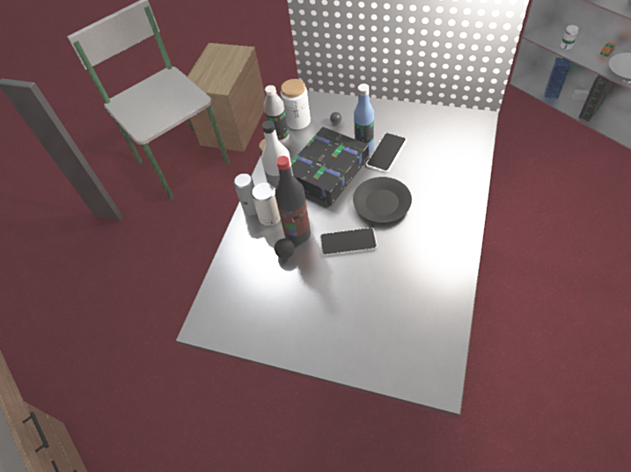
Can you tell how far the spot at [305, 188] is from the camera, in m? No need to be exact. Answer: 1.5 metres.
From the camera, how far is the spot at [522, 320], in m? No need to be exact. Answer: 2.2 metres.
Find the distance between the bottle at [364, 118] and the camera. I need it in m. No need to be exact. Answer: 1.5 metres.
